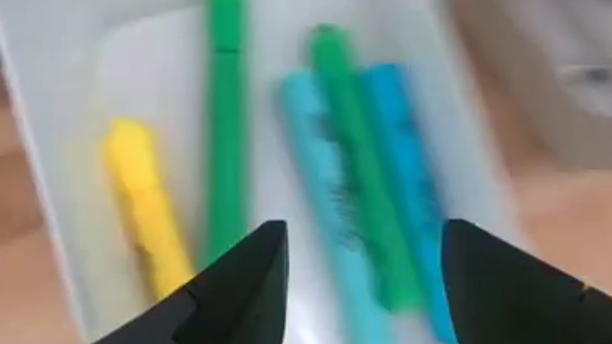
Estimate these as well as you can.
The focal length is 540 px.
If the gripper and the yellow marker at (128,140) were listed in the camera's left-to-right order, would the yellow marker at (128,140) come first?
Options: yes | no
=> yes
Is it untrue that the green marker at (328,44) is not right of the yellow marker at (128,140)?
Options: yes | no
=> yes
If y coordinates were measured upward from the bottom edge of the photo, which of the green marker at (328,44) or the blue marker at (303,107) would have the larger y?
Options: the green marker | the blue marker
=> the green marker
